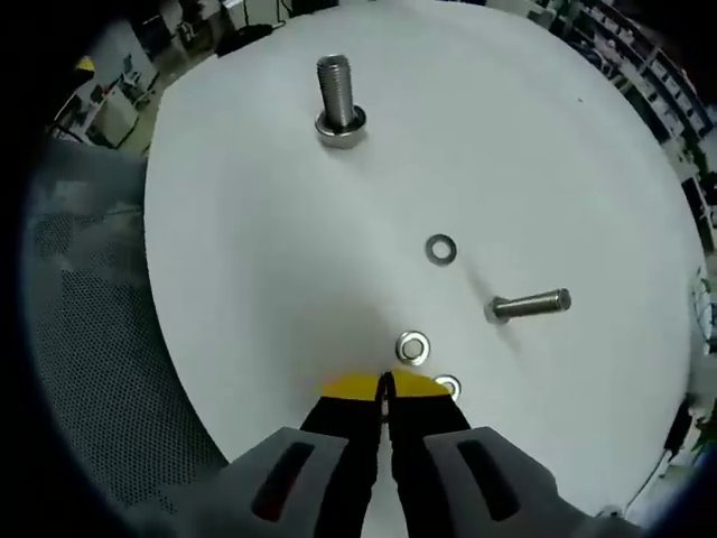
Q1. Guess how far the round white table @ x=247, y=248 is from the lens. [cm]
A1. 13.8 cm

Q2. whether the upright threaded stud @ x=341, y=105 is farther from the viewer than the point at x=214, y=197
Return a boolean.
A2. false

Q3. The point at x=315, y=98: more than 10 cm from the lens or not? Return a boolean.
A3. true

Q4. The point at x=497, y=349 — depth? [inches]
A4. 5.0 in

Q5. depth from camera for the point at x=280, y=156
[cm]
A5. 15.5 cm

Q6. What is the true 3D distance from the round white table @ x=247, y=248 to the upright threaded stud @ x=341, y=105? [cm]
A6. 11.0 cm

